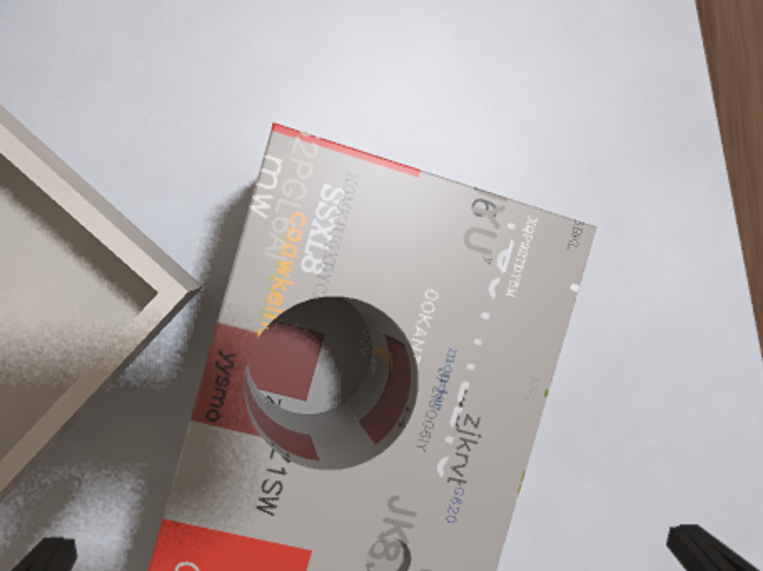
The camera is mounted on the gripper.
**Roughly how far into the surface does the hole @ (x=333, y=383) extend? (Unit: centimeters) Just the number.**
4.7

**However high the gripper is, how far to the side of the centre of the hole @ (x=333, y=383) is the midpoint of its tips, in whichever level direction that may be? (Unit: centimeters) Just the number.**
2.2

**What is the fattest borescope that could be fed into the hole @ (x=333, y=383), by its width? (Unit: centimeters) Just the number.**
3.5

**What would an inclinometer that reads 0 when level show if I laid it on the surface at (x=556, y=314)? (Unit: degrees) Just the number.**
0

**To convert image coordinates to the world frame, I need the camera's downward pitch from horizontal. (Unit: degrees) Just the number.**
77

